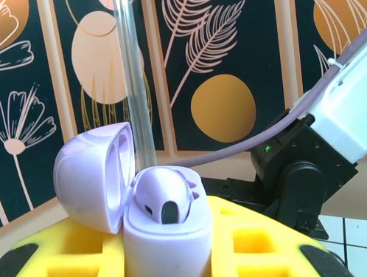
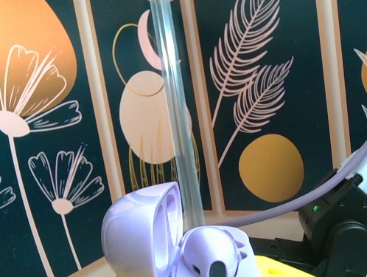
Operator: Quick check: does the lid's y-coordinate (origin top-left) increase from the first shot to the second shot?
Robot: Yes
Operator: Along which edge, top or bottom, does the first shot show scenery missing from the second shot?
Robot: Bottom
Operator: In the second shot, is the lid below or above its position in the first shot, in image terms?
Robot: Below
